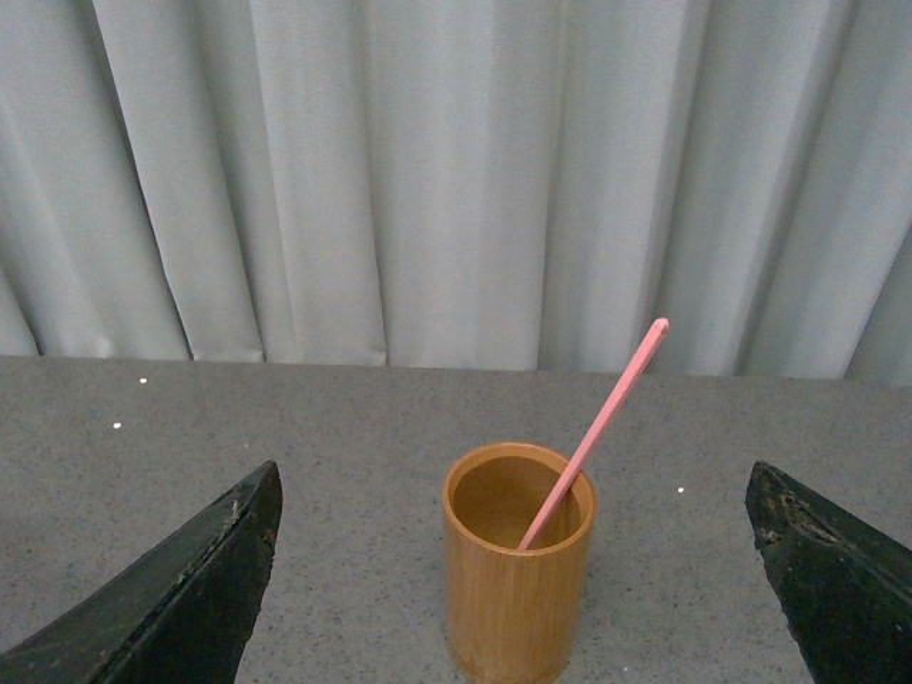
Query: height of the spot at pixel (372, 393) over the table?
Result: Its height is 0.0 in.
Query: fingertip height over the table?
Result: I'd estimate 11.0 in.
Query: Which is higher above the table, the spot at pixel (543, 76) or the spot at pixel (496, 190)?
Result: It's the spot at pixel (543, 76).
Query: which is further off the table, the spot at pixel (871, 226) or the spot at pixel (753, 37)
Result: It's the spot at pixel (753, 37).
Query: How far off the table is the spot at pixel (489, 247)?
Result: Its height is 5.7 in.
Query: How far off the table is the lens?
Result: The camera is at 13.9 in.
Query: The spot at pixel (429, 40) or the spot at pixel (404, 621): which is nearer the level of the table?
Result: It's the spot at pixel (404, 621).
